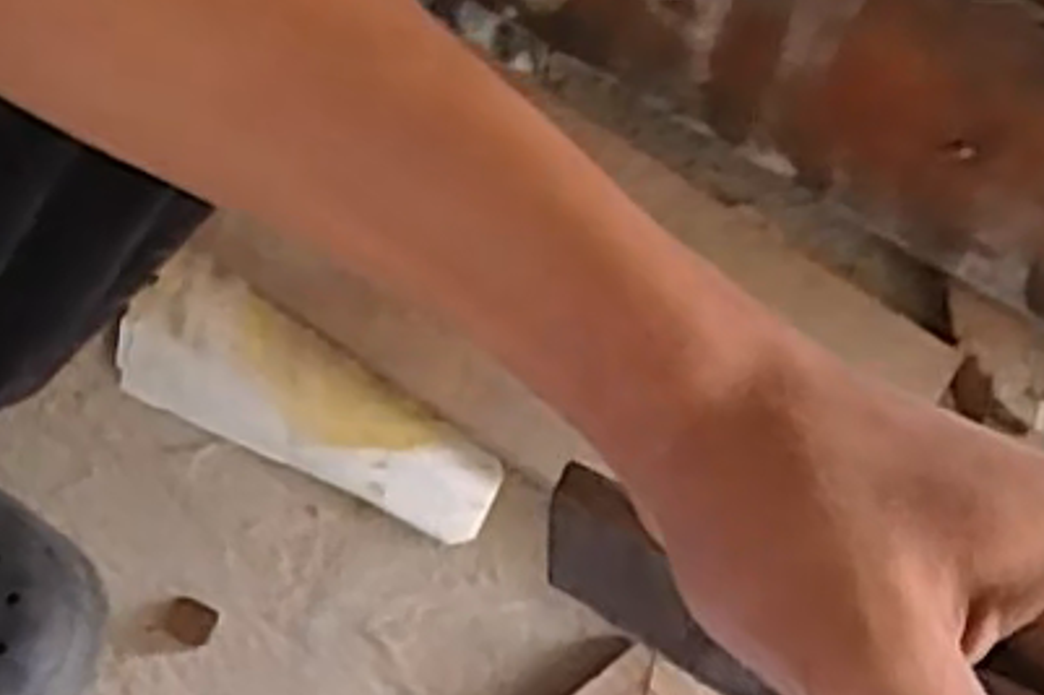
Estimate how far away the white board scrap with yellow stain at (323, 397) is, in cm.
72.8
